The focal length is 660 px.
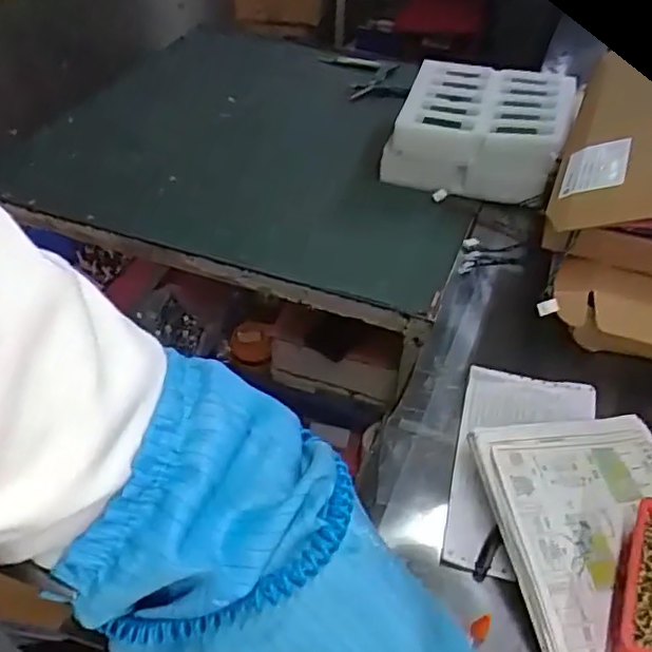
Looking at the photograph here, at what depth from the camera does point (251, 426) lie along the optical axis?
24.1 cm

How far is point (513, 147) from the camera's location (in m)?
1.014

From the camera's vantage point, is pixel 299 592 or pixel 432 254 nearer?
pixel 299 592

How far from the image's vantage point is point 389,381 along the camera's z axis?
1.118m

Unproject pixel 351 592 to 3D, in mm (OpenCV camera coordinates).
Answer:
(9, 95, 233)

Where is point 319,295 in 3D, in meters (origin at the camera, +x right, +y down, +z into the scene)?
(-0.009, -0.040, 0.882)

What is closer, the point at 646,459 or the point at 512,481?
the point at 512,481

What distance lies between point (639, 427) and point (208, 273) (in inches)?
23.05

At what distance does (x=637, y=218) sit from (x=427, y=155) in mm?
412

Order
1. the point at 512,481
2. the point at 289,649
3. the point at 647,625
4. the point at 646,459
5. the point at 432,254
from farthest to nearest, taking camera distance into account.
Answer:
the point at 432,254 → the point at 646,459 → the point at 512,481 → the point at 647,625 → the point at 289,649

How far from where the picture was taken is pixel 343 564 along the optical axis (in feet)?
0.772

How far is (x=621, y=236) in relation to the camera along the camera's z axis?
0.716 meters

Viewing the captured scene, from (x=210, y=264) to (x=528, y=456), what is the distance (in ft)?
1.636

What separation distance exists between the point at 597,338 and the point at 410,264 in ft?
1.167

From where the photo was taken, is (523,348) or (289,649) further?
(523,348)

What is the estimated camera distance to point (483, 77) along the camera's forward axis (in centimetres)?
119.3

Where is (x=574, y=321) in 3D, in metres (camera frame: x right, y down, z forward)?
(0.277, -0.005, 0.731)

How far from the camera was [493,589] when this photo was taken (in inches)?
23.23

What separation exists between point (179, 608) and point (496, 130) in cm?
95.8

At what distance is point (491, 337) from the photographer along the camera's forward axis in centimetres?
77.6

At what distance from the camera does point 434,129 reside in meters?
1.018

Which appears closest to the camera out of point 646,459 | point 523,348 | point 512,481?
point 512,481

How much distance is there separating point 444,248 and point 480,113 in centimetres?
23.8
